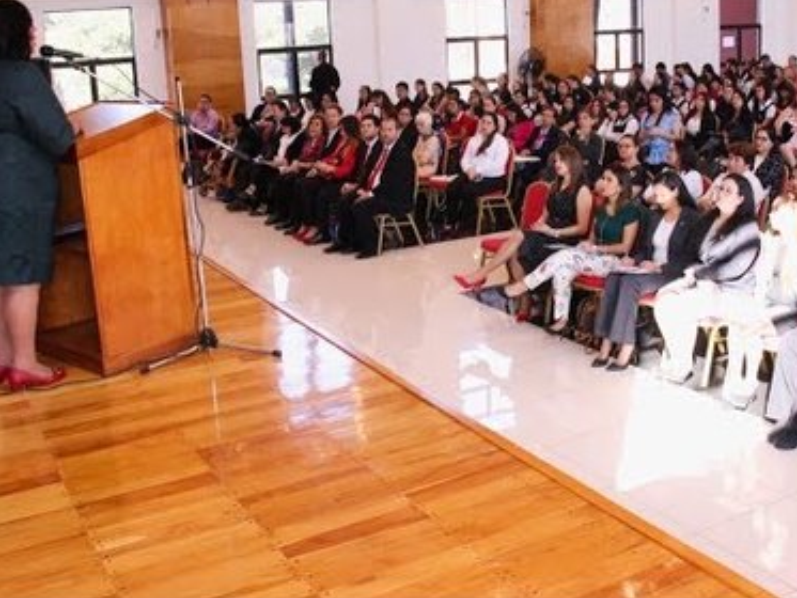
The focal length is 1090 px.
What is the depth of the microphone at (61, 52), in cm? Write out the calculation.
Opposite edges: (39, 47), (84, 58)
Real size across the line of sight: about 18.9 cm
Apparent size = sqrt((84 - 39)^2 + (58 - 47)^2) = 46 px
Depth = focal length * real size / apparent size = 1090 * 18.9 / 46 = 447.8 cm
